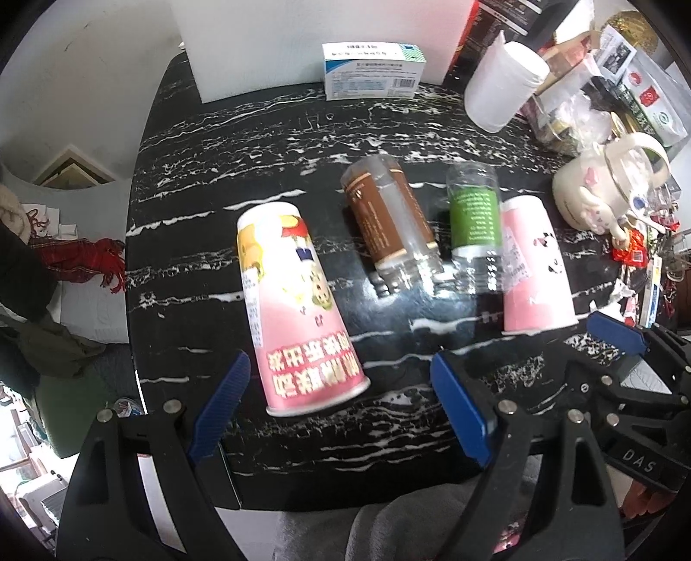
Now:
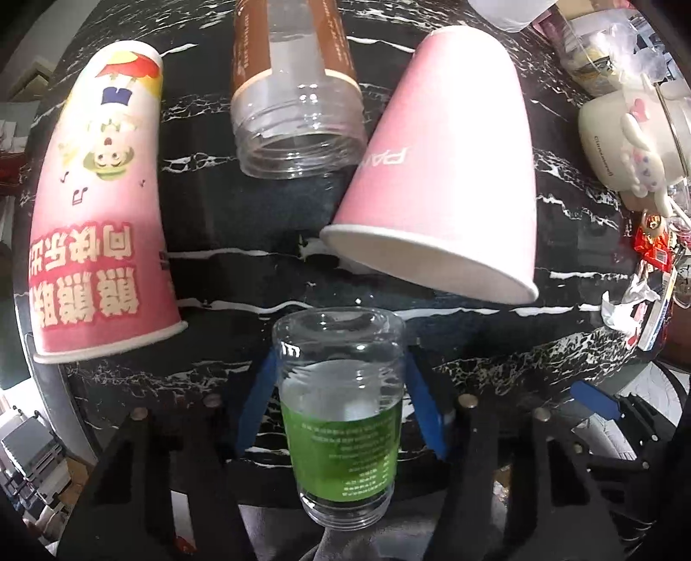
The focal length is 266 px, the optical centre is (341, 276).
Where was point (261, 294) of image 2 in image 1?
[394, 354]
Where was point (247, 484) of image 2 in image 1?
[380, 482]
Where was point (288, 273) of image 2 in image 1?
[405, 340]
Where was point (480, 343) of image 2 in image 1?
[508, 356]
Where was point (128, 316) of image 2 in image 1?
[358, 375]
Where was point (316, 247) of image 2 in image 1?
[418, 324]
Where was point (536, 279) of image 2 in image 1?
hidden
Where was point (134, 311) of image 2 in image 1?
[358, 372]
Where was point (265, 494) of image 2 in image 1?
[392, 487]
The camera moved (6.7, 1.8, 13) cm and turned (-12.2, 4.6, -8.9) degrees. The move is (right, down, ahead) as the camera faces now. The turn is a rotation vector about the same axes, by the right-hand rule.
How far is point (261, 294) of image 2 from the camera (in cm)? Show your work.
In image 1: (394, 354)
Lens distortion: small
Corrected for the turn = (394, 354) rotated by (12.2, -4.6, 8.9) degrees = (363, 300)
Parallax in x = 363 - 261 = 102 px
Pixels from centre = 363 - 341 = 22 px
Depth = (focal length * move right - pixels from centre * move ahead) / parallax = (266 * 6.7 - 22 * 13) / 102 = (1782.2 - 286) / 102 = 1496.2 / 102 = 14.7 cm
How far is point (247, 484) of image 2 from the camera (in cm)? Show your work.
In image 1: (380, 482)
Lens distortion: too large to triangulate
Depth ≈ 15.6 cm
